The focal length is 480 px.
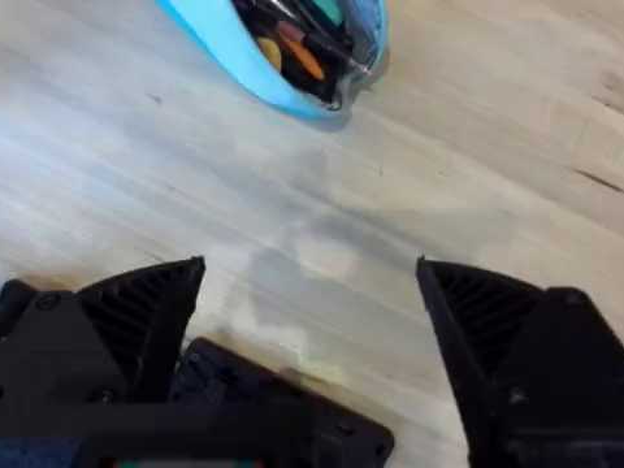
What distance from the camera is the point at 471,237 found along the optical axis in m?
0.416

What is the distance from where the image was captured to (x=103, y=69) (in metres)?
0.403

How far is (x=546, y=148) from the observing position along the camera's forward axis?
0.410 metres

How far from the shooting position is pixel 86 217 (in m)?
0.414

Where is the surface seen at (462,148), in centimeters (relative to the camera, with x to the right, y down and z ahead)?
(12.9, -7.3, 40.9)

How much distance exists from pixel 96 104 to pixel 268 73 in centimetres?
18.2

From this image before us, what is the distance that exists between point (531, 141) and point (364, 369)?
0.246m

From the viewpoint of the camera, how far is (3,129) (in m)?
0.407

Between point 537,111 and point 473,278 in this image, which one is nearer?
point 473,278

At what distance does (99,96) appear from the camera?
40.5 centimetres

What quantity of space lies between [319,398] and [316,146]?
0.727ft

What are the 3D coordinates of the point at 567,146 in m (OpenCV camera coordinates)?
(0.219, -0.076, 0.409)

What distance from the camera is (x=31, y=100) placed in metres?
0.405

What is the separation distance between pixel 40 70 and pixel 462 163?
0.370 meters

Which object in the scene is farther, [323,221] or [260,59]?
[323,221]

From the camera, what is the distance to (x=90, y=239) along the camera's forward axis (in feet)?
1.364

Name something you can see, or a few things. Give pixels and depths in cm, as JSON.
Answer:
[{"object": "orange pen", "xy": [298, 55], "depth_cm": 36.9}]

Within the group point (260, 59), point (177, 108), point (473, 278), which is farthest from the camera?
point (177, 108)
